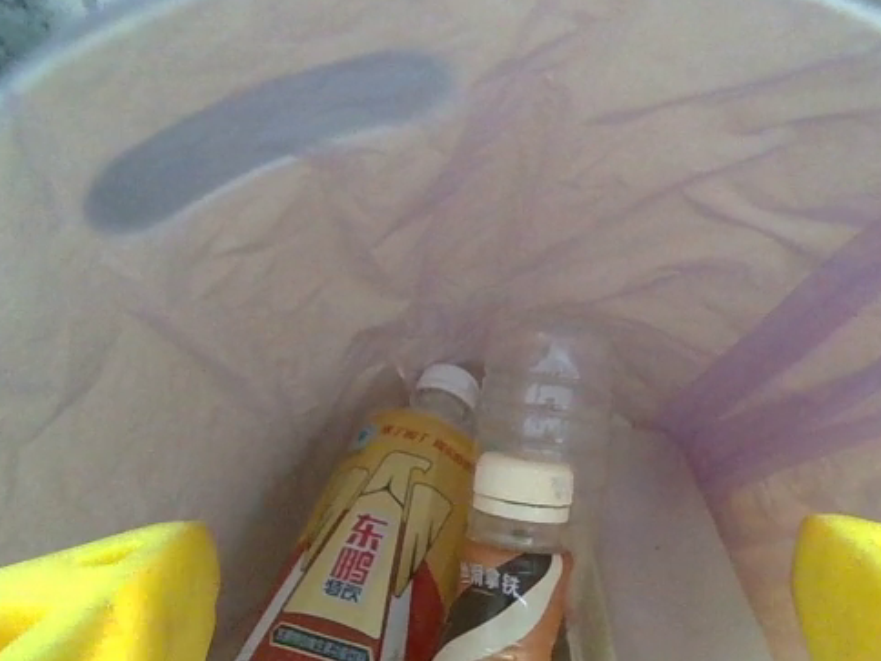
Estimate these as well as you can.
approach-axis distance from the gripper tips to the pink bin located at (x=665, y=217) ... 0.12 meters.
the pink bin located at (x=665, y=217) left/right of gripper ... Right.
